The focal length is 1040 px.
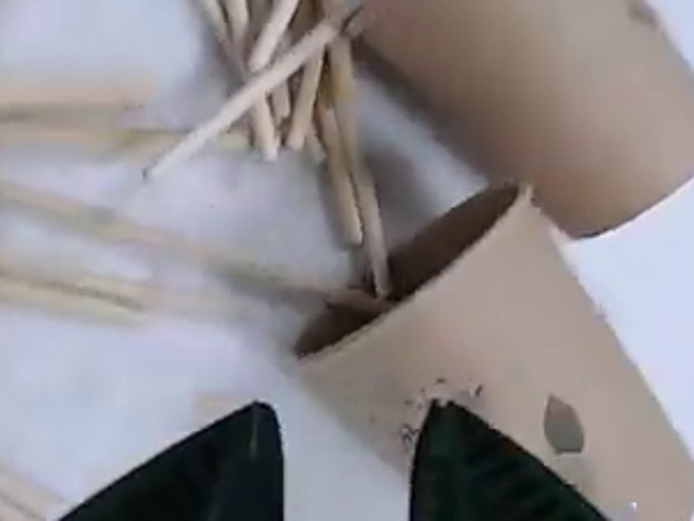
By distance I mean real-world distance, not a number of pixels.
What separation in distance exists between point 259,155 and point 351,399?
0.096 meters

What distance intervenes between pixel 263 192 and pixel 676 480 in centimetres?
13.7

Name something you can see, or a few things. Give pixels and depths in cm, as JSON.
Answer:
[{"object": "toppled cup", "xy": [503, 351], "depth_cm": 23.1}]

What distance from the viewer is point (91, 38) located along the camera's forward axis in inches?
11.83

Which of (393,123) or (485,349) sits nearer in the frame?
(485,349)

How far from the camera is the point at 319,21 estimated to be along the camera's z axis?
31.2 cm

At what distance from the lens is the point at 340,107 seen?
306 mm

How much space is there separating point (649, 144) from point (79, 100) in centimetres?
15.6

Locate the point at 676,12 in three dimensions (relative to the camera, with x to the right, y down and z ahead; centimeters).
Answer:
(10.8, -8.2, 34.7)

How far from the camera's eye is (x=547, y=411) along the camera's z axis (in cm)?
23.3

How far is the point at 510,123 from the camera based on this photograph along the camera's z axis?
0.265 meters

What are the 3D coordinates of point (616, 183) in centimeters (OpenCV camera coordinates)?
(6.9, -2.0, 26.8)

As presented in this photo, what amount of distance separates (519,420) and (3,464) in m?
0.135

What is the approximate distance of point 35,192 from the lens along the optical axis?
0.286 meters

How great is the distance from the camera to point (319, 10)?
31.3cm

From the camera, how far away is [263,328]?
0.293 metres
